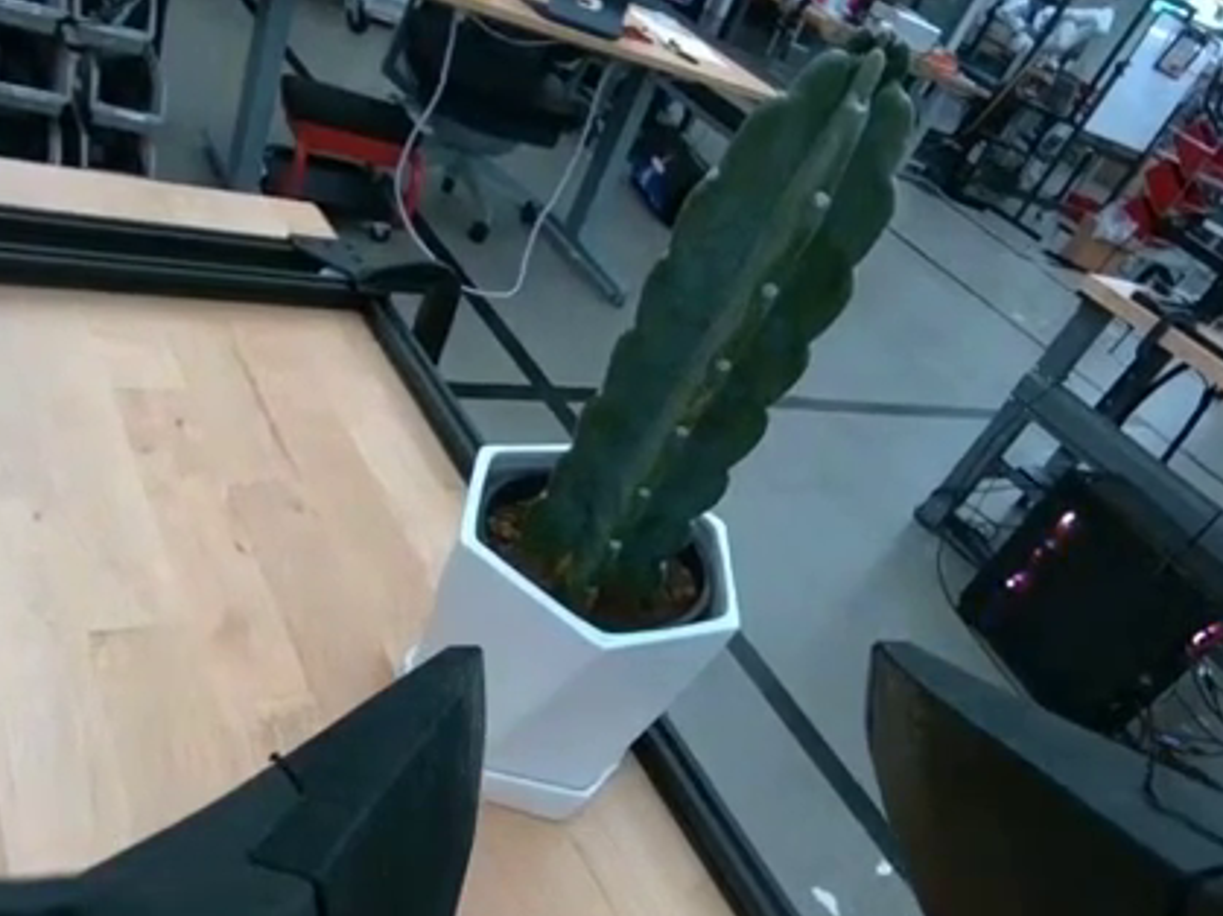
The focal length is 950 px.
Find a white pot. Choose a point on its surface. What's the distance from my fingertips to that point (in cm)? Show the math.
Where the fingertips would meet: pixel (673, 683), depth ≈ 10.9 cm
White pot: pixel (588, 681), depth ≈ 39.5 cm
Ahead = object depth − fingertip depth = 39.5 − 10.9 = 28.6 cm
Right of the fingertips ≈ -0.8 cm
Down from the fingertips ≈ 4.8 cm
Straight-line distance = √(ahead² + right² + down²) = √(28.6² + (-0.8)² + 4.8²) = 29.0 cm
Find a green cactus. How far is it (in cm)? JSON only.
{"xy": [783, 223], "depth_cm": 32.4}
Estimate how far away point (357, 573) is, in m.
0.55
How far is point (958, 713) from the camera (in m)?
0.08
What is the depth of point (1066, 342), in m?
2.43
